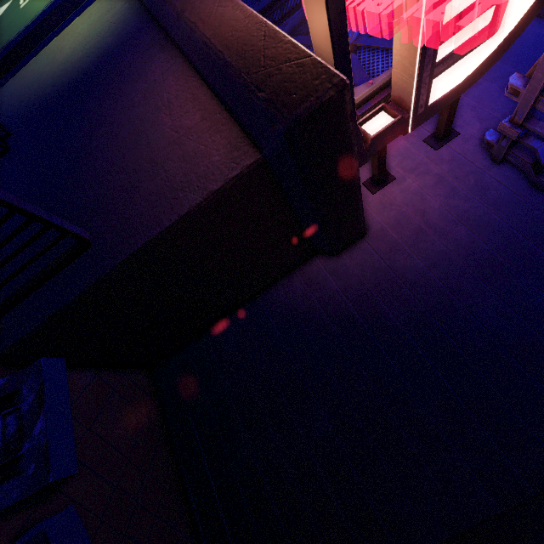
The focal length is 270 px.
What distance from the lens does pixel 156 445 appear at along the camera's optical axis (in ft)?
17.5

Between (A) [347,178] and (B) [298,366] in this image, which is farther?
(B) [298,366]

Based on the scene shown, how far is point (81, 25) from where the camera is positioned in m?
6.94

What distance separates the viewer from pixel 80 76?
5.88m

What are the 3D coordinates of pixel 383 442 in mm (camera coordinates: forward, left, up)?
(4355, -1790, -2729)

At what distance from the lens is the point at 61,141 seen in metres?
5.18

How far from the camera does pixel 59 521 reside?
2746 millimetres

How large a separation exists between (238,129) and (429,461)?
18.0 ft

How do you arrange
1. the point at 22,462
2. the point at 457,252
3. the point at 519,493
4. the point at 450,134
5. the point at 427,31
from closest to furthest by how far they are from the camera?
the point at 22,462, the point at 427,31, the point at 519,493, the point at 457,252, the point at 450,134

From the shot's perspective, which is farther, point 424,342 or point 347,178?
point 424,342

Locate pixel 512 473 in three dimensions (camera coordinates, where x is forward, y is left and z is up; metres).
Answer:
(3.74, -3.30, -2.77)

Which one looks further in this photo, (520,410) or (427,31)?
(520,410)

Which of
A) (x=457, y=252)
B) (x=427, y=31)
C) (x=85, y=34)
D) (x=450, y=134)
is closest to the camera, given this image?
(x=427, y=31)

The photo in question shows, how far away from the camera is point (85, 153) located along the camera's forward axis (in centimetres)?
471

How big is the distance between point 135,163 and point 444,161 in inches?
227

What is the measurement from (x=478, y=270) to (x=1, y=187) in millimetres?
9165

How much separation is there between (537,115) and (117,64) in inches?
323

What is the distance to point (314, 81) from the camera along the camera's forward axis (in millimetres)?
2766

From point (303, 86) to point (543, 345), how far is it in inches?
195

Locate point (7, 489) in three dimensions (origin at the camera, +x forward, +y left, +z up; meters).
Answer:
(2.91, 2.84, -2.33)

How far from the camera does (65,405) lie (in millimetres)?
3451

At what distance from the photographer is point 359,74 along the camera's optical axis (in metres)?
6.21

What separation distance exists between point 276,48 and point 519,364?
5.48m
